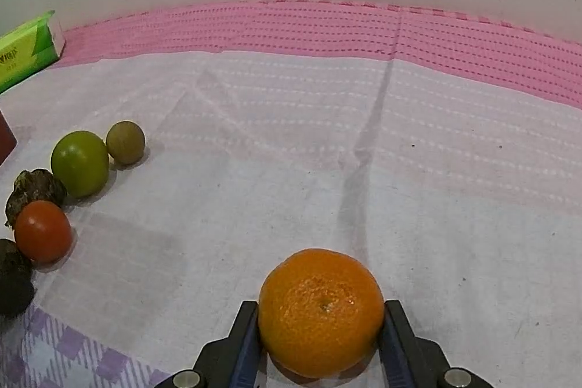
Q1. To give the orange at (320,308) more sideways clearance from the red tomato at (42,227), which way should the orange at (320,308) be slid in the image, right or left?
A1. right

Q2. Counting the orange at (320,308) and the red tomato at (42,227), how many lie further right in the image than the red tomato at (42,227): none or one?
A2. one

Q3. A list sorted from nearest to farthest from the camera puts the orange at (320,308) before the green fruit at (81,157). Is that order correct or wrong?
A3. correct

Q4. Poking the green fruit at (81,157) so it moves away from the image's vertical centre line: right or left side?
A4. right

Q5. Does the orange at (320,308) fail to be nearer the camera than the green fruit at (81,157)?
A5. no

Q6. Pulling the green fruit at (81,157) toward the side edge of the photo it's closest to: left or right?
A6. left

